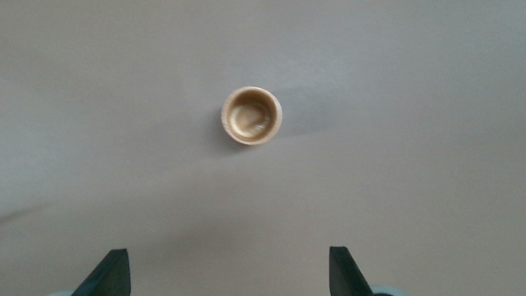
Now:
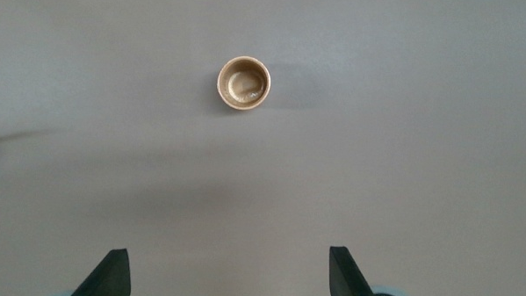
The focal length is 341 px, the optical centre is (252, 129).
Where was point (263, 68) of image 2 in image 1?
[269, 97]
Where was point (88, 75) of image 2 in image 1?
[79, 138]
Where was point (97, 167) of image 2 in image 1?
[103, 235]
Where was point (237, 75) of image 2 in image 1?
[239, 109]
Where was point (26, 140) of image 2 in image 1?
[20, 221]
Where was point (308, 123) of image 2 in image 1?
[322, 146]
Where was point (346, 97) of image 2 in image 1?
[356, 112]
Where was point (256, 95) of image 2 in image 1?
[263, 126]
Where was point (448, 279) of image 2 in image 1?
[505, 287]
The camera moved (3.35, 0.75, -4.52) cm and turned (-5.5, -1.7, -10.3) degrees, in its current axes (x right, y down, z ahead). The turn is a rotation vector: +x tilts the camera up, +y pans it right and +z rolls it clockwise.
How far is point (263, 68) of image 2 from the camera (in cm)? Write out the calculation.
Same point in image 1: (269, 97)
Lens distortion: small
Without the rotation = (269, 97) rotated by (5.5, 1.7, 10.3) degrees = (288, 68)
Disparity in x = 288 - 263 = 25 px
Pixels from centre = 288 - 252 = 36 px
Depth = (focal length * move right - pixels from centre * move ahead) / disparity = (341 * 3.35 - 36 * (-4.52)) / 25 = (1142.35 - (-162.72)) / 25 = 1305.07 / 25 = 52.2 cm
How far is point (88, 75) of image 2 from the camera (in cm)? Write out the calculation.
Same point in image 1: (79, 138)
Lens distortion: small
Without the rotation = (79, 138) rotated by (5.5, 1.7, 10.3) degrees = (95, 76)
Disparity in x = 95 - 88 = 7 px, too small to triangulate
Estimated depth: about 64.0 cm
